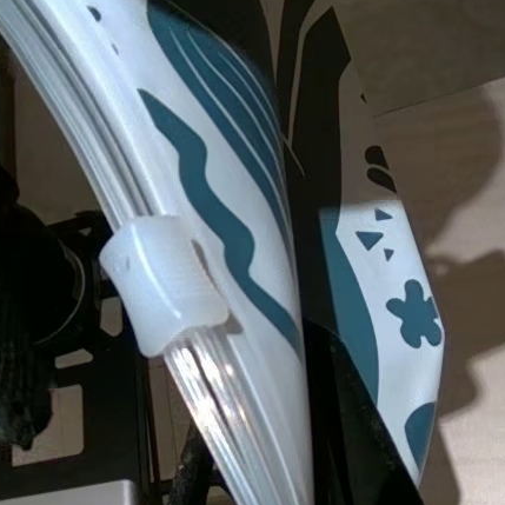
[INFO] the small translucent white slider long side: 0.012 m
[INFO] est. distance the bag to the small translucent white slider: 0.016 m
